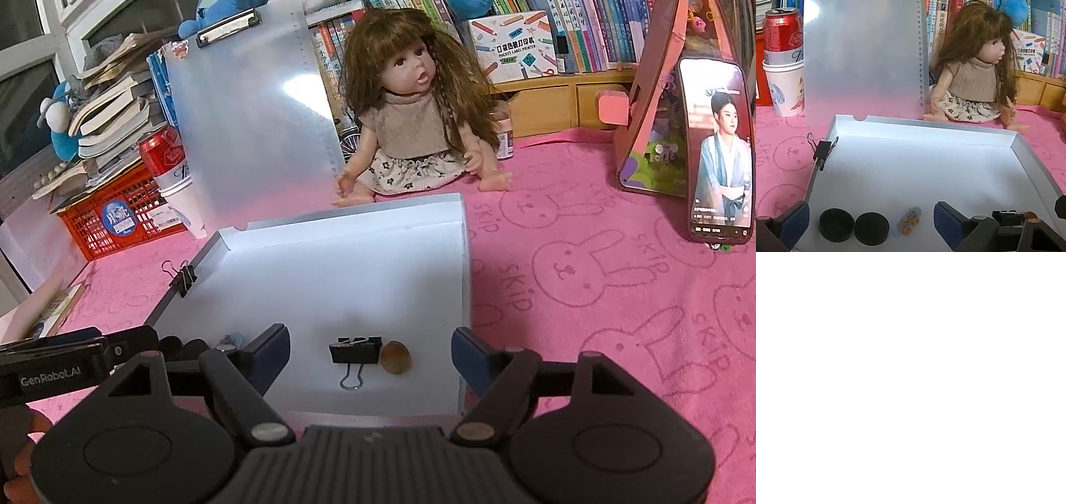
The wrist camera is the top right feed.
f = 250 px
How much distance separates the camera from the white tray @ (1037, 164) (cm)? 33.3 cm
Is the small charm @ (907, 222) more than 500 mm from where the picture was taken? no
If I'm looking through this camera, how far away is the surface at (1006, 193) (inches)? 12.1 in
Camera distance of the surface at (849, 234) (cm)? 20.8 cm
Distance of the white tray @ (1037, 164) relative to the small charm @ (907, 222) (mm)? 221 mm
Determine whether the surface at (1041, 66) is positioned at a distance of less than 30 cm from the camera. no
